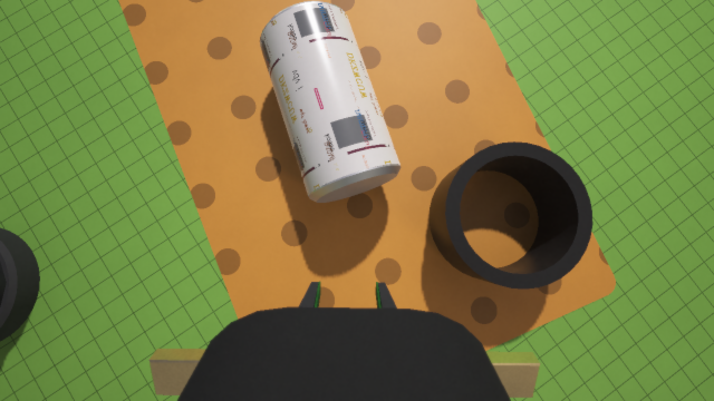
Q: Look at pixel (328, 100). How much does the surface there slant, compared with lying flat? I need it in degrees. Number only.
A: 2
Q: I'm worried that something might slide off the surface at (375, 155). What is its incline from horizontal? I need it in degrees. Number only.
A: 28
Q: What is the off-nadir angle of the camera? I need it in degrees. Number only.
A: 7
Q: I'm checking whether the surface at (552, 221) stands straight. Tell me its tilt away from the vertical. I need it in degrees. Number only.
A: 0
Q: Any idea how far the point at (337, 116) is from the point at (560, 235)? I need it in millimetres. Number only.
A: 170
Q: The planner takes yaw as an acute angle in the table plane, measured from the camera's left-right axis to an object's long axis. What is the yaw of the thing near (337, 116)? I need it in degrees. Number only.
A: 71
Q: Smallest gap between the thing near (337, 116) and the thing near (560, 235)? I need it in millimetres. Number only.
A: 33
